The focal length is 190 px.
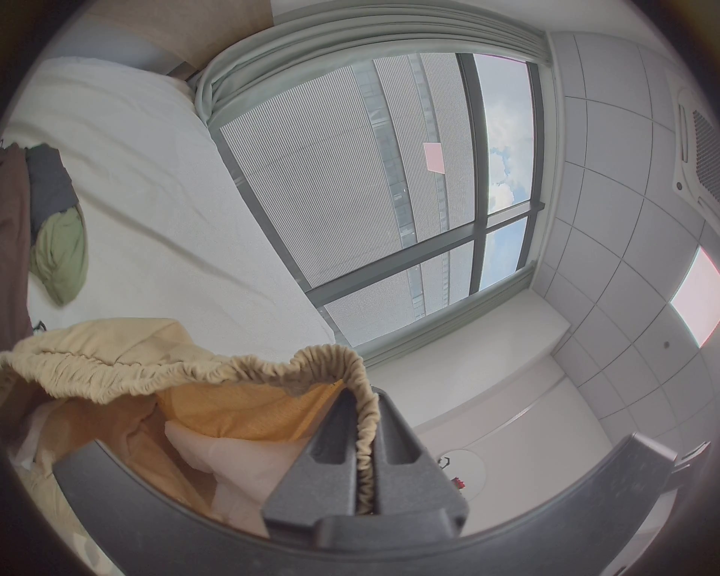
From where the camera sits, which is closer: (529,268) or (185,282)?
(185,282)

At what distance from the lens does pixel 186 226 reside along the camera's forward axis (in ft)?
1.344

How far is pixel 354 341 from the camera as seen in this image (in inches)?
75.89

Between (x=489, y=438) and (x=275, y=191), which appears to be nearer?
(x=275, y=191)

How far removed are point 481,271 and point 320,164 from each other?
1872mm

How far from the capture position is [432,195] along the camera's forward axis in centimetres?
132.4

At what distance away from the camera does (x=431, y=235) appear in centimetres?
156.6

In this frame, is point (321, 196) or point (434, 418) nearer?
point (321, 196)

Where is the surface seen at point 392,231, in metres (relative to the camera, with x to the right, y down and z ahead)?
(0.252, -0.433, 1.440)

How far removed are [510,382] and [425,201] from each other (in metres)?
2.385

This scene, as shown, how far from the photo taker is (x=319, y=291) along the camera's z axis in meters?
1.531

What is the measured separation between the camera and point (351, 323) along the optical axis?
69.31 inches

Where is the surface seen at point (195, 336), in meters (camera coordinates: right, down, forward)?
(-0.360, 0.105, 0.345)

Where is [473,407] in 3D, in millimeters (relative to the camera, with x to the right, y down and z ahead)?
(1436, 1502, 2015)

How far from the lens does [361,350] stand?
187.0 cm

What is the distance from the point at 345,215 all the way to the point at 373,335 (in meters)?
1.219

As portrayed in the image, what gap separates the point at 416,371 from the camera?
1981mm

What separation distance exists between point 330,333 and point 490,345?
1.773 metres

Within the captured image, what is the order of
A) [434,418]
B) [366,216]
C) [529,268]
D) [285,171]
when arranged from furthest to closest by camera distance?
[529,268], [434,418], [366,216], [285,171]

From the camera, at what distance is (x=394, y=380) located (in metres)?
1.977

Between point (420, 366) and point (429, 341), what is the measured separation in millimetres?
310

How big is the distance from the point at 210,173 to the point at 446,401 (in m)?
2.417

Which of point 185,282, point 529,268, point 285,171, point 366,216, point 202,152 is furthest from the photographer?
point 529,268
